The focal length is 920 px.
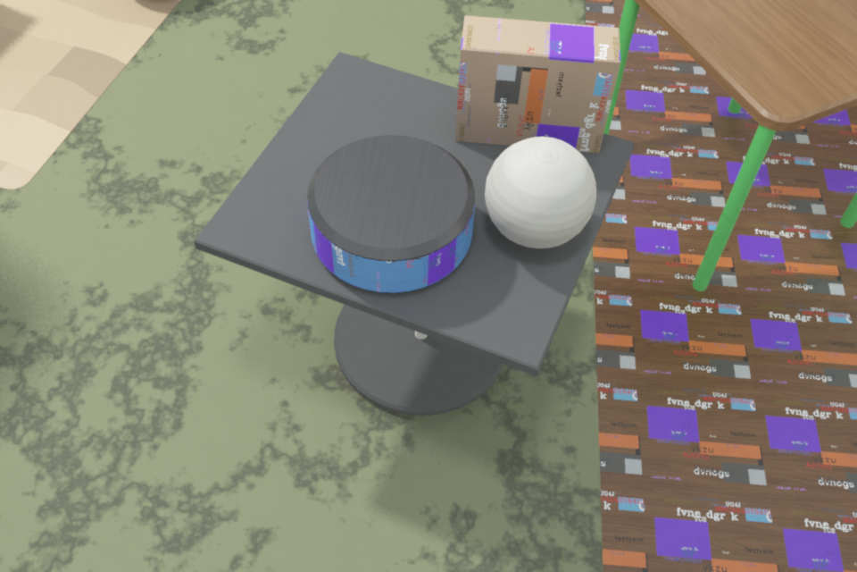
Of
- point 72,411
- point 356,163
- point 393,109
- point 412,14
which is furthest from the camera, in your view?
point 412,14

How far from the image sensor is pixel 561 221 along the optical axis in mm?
451

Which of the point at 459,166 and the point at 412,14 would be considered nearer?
the point at 459,166

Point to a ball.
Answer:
[540, 192]

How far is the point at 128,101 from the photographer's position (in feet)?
2.527

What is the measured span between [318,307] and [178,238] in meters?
0.124

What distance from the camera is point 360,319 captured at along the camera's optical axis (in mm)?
634

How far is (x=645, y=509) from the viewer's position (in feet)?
5.037

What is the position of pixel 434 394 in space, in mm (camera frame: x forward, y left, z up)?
(600, -4, -71)

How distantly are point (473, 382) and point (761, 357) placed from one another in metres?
1.265

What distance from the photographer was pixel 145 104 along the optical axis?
0.769 m

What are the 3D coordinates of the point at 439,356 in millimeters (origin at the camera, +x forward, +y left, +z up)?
(618, -7, -47)

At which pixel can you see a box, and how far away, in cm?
(536, 81), 49.3 cm

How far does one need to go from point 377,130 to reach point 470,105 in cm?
6.0

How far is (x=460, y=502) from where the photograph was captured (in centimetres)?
56.4

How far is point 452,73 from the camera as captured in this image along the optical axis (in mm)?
801

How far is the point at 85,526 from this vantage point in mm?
549

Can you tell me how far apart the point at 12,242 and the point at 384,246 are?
37.1 centimetres

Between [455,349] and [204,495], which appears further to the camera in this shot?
[455,349]
